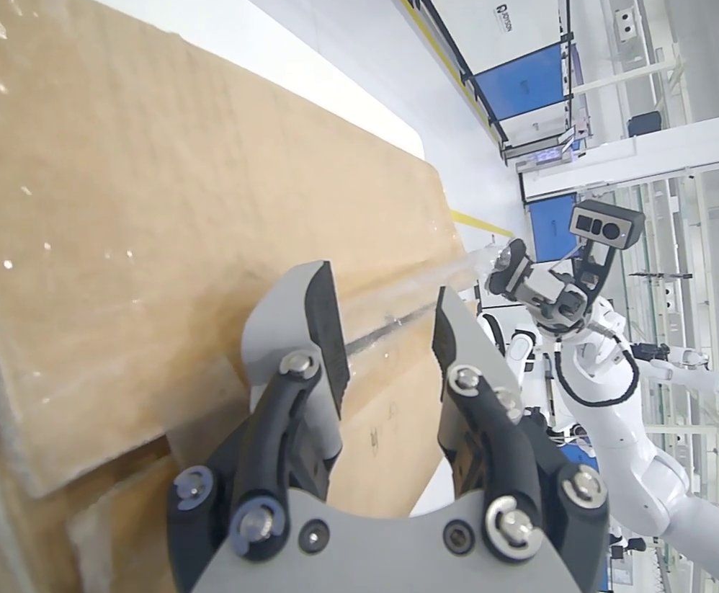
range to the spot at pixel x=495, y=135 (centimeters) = 487
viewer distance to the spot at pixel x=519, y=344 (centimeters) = 215
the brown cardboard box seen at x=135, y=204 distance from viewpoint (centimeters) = 10
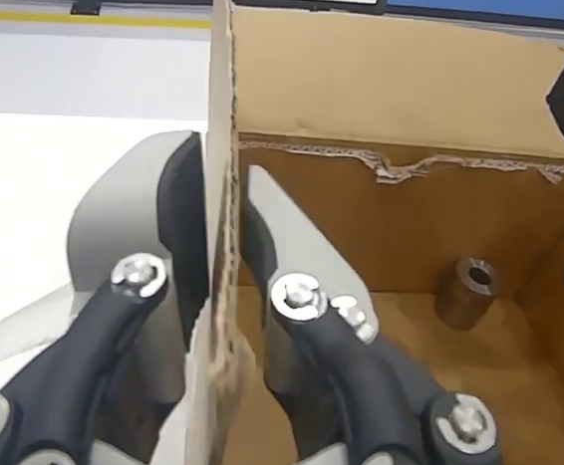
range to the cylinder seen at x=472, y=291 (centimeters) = 39
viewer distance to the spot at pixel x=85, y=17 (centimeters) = 207
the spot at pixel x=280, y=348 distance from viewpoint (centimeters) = 9
